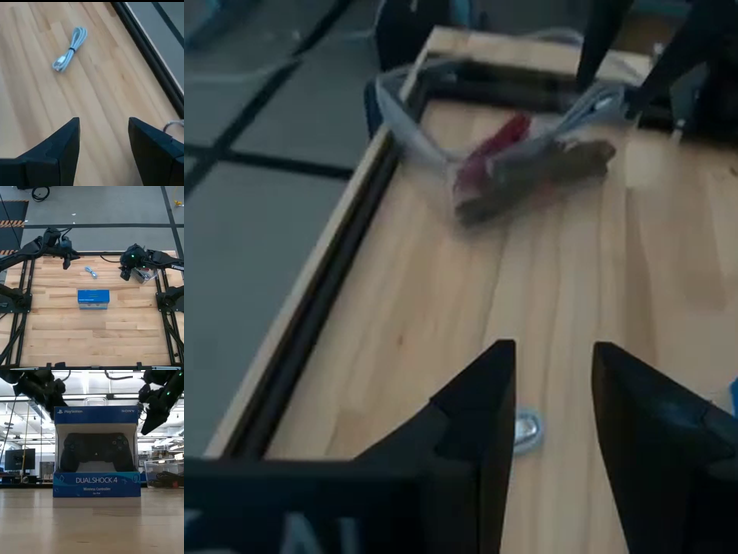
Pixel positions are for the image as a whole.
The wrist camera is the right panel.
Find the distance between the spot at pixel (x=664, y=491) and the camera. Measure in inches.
Depth: 2.6in.

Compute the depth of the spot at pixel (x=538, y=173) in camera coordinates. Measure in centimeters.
Approximately 49.0cm.

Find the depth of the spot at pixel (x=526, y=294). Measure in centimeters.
44.3cm.

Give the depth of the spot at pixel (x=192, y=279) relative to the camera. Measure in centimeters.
Roughly 157.6cm.

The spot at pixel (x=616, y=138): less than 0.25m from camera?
Nope.

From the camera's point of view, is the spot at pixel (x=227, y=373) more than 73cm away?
Yep.

